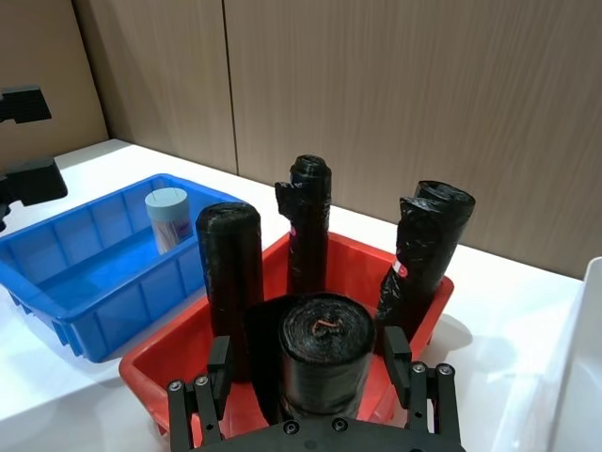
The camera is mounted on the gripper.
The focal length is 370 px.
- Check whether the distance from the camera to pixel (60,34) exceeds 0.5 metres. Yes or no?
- yes
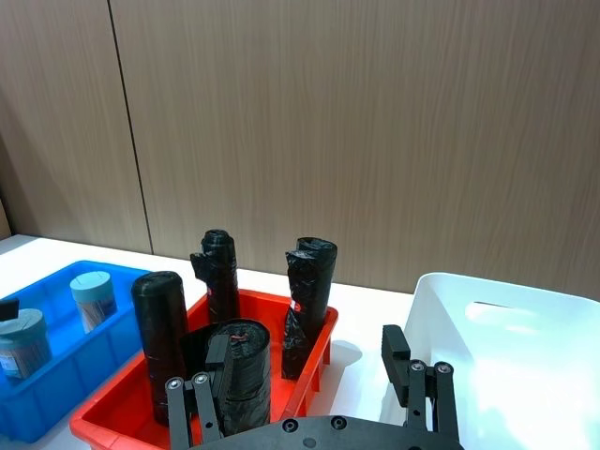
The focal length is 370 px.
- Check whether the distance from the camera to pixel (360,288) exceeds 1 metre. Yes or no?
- no
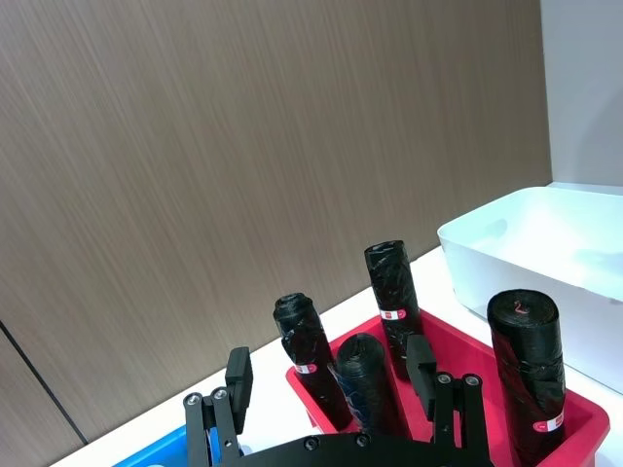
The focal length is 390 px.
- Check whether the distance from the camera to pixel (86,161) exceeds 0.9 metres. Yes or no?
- no
